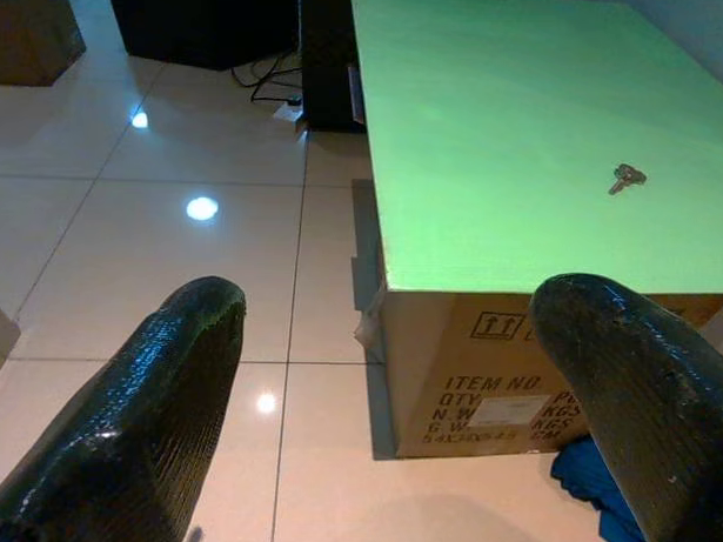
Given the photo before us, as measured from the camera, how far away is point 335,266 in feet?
3.452

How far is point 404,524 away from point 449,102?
23.82 inches

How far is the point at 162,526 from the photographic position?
6.7 centimetres

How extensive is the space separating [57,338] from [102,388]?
0.980 metres

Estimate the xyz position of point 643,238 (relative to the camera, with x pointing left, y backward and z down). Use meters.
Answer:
(-0.219, -0.365, -0.025)

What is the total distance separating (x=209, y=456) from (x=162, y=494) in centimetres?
1.8

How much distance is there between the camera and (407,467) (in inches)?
30.52

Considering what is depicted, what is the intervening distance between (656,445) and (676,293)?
31.7 cm

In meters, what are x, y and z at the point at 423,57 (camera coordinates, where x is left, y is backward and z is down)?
(-0.071, -0.539, -0.244)

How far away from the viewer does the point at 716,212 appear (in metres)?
0.398

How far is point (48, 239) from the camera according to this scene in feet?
3.432

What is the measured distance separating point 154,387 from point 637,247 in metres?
0.378

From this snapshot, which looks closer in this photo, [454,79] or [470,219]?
[470,219]

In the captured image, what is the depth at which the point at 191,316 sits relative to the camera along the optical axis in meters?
0.079

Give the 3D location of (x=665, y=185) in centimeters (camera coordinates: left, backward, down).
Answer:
(-27.0, -41.8, -7.6)

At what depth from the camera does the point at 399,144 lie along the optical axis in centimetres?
41.5

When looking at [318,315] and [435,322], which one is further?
[318,315]

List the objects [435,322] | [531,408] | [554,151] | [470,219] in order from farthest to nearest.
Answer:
[531,408] → [435,322] → [554,151] → [470,219]

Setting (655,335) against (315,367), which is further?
(315,367)

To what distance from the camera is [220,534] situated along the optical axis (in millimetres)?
692

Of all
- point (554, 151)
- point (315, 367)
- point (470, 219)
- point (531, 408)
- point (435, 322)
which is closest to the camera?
point (470, 219)

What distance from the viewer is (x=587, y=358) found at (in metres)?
0.085

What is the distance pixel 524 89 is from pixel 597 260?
25.6cm
